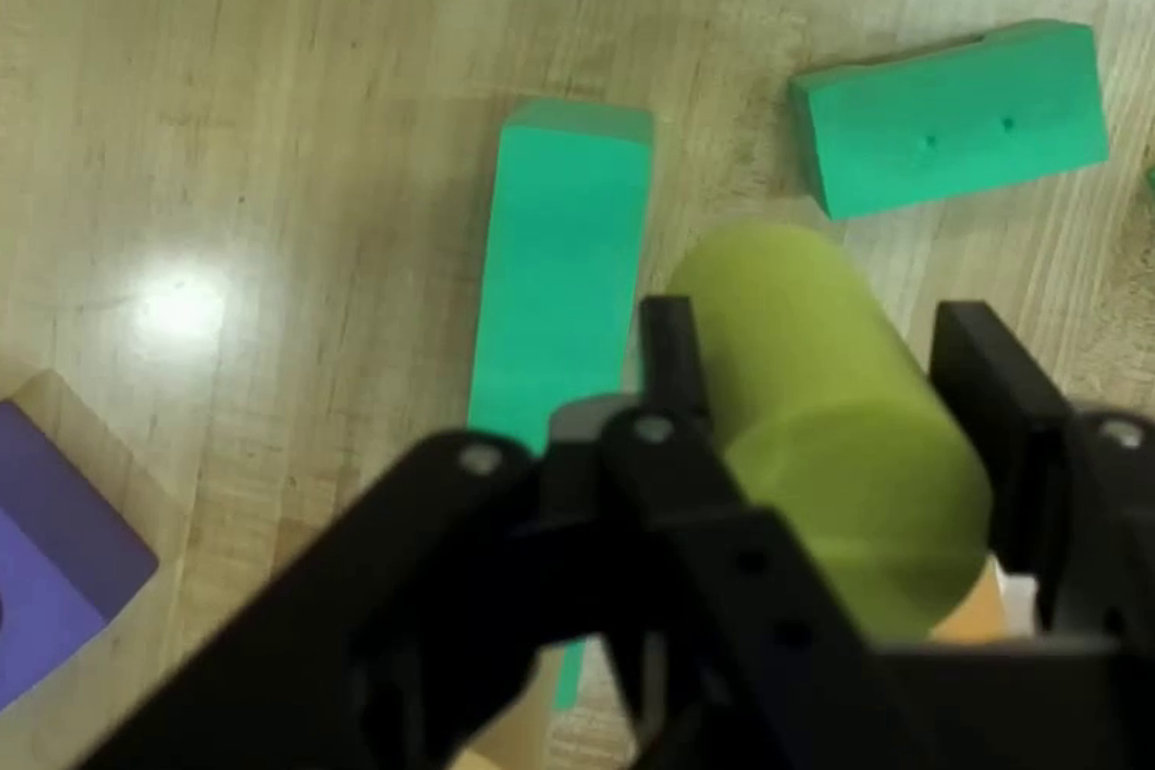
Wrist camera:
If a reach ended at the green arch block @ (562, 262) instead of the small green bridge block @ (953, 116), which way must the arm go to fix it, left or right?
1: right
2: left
1
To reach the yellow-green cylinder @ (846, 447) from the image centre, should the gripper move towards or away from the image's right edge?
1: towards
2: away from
1
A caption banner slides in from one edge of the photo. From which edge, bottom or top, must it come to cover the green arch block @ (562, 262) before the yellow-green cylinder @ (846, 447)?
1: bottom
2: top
2
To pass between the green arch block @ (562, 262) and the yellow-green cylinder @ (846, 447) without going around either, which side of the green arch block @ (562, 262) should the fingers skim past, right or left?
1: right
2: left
1
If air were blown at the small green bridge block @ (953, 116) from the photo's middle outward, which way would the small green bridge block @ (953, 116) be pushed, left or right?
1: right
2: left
1
